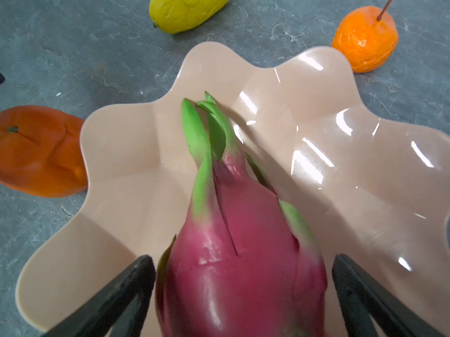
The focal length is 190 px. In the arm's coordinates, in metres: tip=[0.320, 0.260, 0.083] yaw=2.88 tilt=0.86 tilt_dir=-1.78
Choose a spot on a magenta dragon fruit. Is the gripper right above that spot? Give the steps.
Magenta dragon fruit: at (241, 283)
Going straight down, the gripper lands at: (241, 268)
Offset right in the picture ≈ 0.002 m
Offset up in the picture ≈ -0.003 m
Picture right, in the arm's axes = (cos(yaw), sin(yaw)) = (cos(2.88), sin(2.88)) = (-0.966, 0.259)
Picture up, in the arm's axes = (-sin(yaw), cos(yaw)) = (-0.259, -0.966)
Move = offset right × picture right + offset up × picture up = 0.002 × (-0.966, 0.259) + (-0.003) × (-0.259, -0.966) = (-0.001, 0.003) m
Goal = tip + move = (0.320, 0.260) + (-0.001, 0.003) = (0.319, 0.263) m
Length of the move = √((-0.001)² + 0.003²) = 0.003 m
Lined up (within 0.02 m)? 0.003 < 0.02, so yes
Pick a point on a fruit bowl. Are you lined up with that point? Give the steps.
Fruit bowl: at (372, 176)
Going straight down, the gripper lands at: (241, 268)
Offset right in the picture ≈ 0.095 m
Offset up in the picture ≈ 0.053 m
Picture right, in the arm's axes = (cos(yaw), sin(yaw)) = (cos(2.88), sin(2.88)) = (-0.966, 0.259)
Picture up, in the arm's axes = (-sin(yaw), cos(yaw)) = (-0.259, -0.966)
Move = offset right × picture right + offset up × picture up = 0.095 × (-0.966, 0.259) + 0.053 × (-0.259, -0.966) = (-0.105, -0.027) m
Goal = tip + move = (0.320, 0.260) + (-0.105, -0.027) = (0.215, 0.233) m
Length of the move = √((-0.105)² + (-0.027)²) = 0.108 m
Lined up (within 0.02 m)? 0.108 ≥ 0.02, so no
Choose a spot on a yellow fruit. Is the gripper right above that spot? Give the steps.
Yellow fruit: at (177, 15)
Going straight down, the gripper lands at: (241, 268)
Offset right in the picture ≈ -0.077 m
Offset up in the picture ≈ 0.243 m
Picture right, in the arm's axes = (cos(yaw), sin(yaw)) = (cos(2.88), sin(2.88)) = (-0.966, 0.259)
Picture up, in the arm's axes = (-sin(yaw), cos(yaw)) = (-0.259, -0.966)
Move = offset right × picture right + offset up × picture up = -0.077 × (-0.966, 0.259) + 0.243 × (-0.259, -0.966) = (0.011, -0.255) m
Goal = tip + move = (0.320, 0.260) + (0.011, -0.255) = (0.331, 0.005) m
Length of the move = √(0.011² + (-0.255)²) = 0.255 m
Lined up (within 0.02 m)? 0.255 ≥ 0.02, so no
